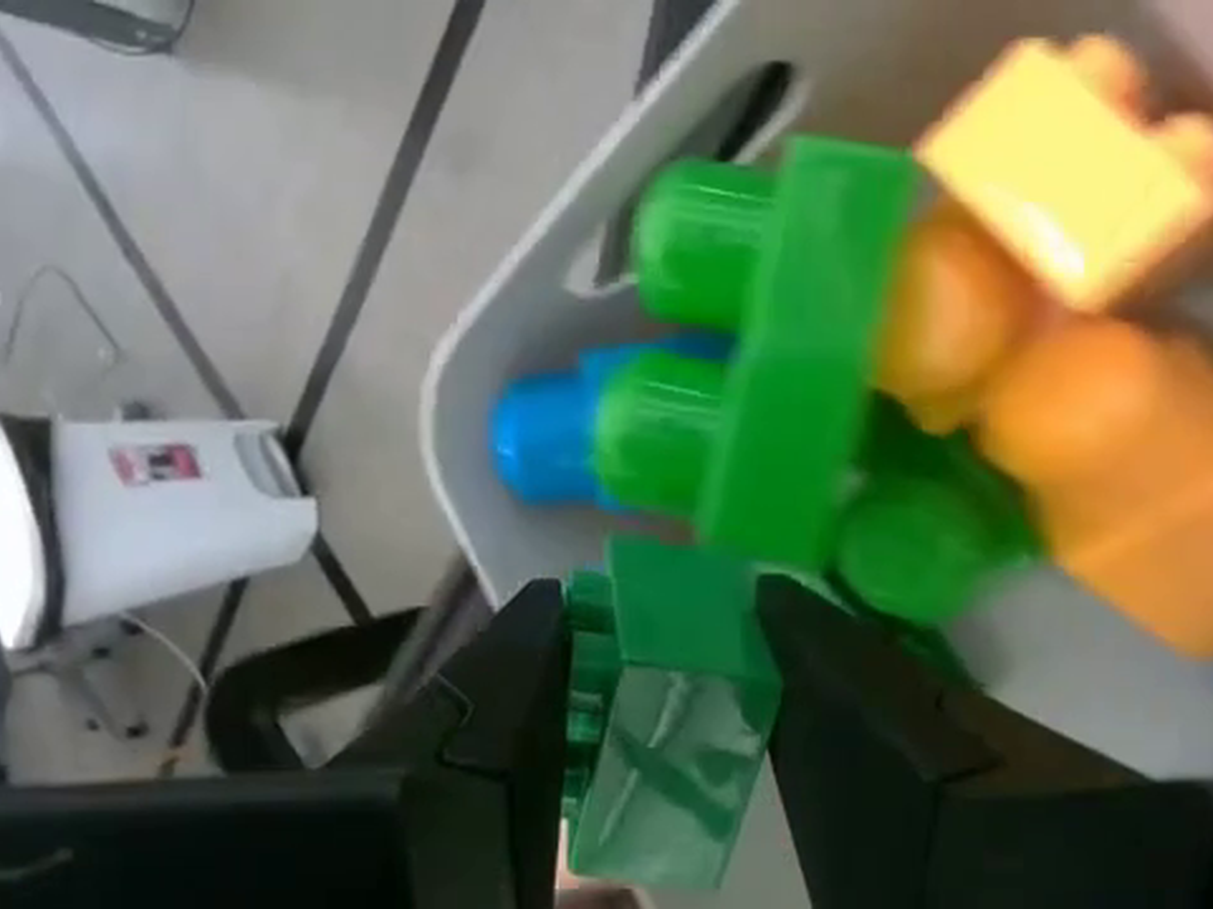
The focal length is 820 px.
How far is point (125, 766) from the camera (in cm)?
269.4
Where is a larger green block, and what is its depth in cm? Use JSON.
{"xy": [665, 771], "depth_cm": 9.2}
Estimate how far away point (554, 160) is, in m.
1.338
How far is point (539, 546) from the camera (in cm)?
17.0
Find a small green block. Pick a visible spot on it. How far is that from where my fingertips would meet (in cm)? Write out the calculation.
Where the fingertips would meet: at (661, 605), depth ≈ 11.0 cm
Small green block: at (845, 185), depth ≈ 11.5 cm
Forward = object depth − fingertip depth = 11.5 − 11.0 = 0.5 cm
Right of the fingertips ≈ 2.6 cm
Down from the fingertips ≈ -5.8 cm
Straight-line distance = √(forward² + right² + down²) = √(0.5² + 2.6² + (-5.8)²) = 6.4 cm
